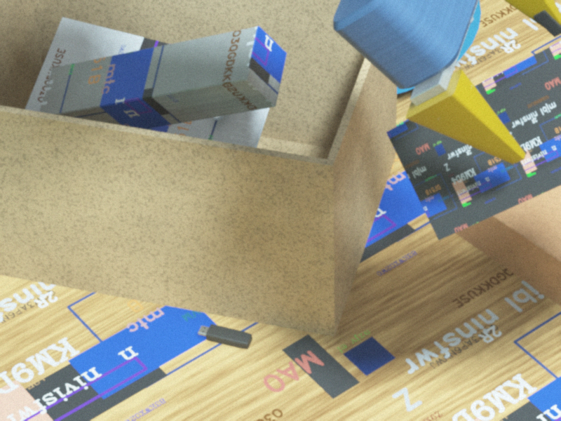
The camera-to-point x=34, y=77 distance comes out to 5.2 feet.
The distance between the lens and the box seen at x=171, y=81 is 4.5 feet.
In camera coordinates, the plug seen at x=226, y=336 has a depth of 4.7 feet.
